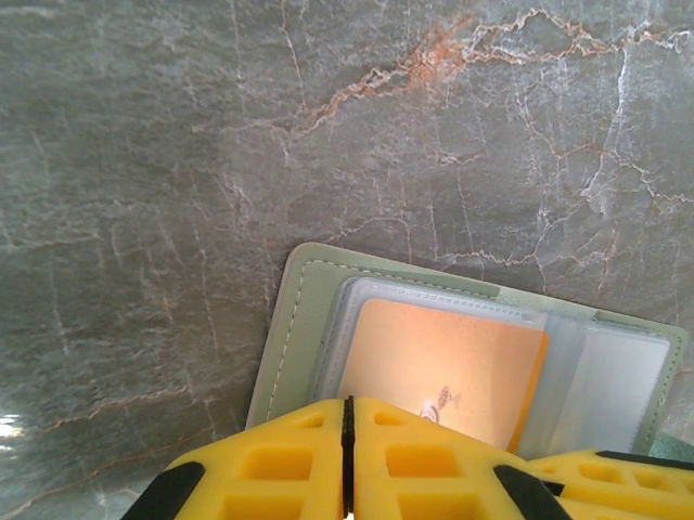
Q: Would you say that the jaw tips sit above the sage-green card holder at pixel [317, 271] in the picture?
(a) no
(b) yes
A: (a) no
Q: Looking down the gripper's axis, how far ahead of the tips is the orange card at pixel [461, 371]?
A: 17 mm
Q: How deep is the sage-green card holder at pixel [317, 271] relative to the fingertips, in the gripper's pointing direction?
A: 12 mm
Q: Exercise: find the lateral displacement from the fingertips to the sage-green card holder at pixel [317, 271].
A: 7 mm to the left
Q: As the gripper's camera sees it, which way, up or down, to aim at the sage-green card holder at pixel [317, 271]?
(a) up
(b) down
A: (a) up
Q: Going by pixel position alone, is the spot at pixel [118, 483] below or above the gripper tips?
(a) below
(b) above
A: (a) below
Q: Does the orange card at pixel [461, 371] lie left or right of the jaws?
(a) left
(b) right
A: (b) right
